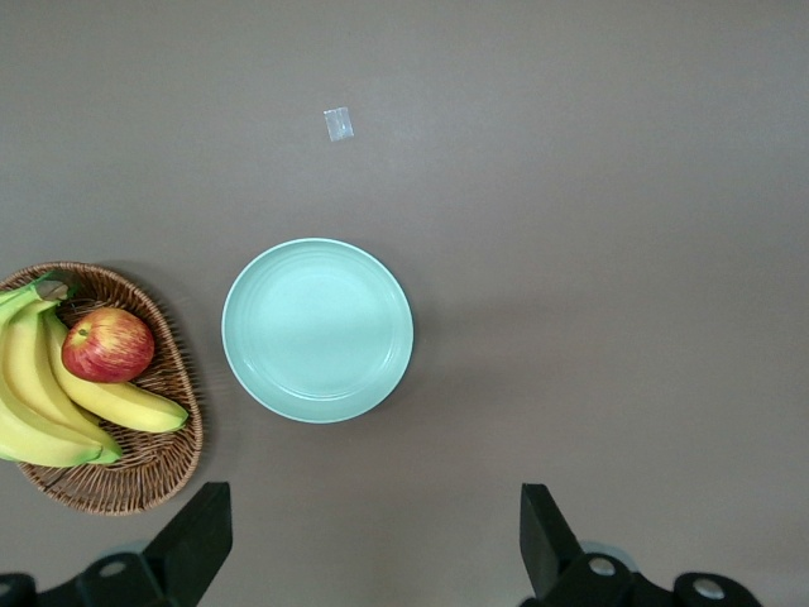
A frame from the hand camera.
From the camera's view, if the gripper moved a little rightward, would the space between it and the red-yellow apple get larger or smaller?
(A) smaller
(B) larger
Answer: (B)
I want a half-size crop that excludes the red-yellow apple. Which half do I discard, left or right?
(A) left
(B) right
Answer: (A)
